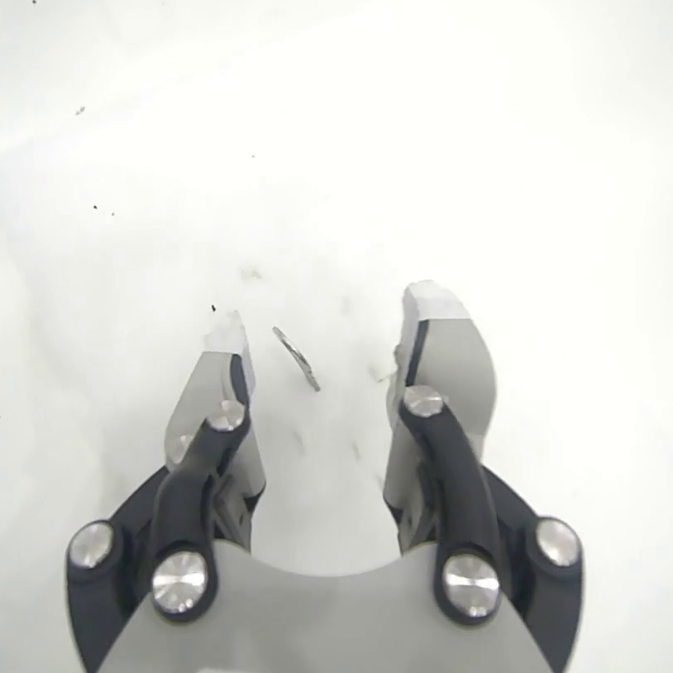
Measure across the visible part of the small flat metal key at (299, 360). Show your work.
Physical span ≈ 3.0 cm
Endpoints: (276, 326), (319, 389)
Apparent span = √((319 − 276)² + (389 − 326)²) = 76 px
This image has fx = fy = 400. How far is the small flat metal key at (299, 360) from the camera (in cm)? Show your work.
Distance from the camera = focal length × physical span / apparent span = 400 × 3.0 / 76 = 15.8 cm
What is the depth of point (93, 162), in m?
0.164
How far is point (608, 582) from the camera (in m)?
0.150
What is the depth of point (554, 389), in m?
0.165
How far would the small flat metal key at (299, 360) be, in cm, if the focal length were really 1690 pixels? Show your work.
Distance from the camera = focal length × physical span / apparent span = 1690 × 3.0 / 76 = 66.7 cm
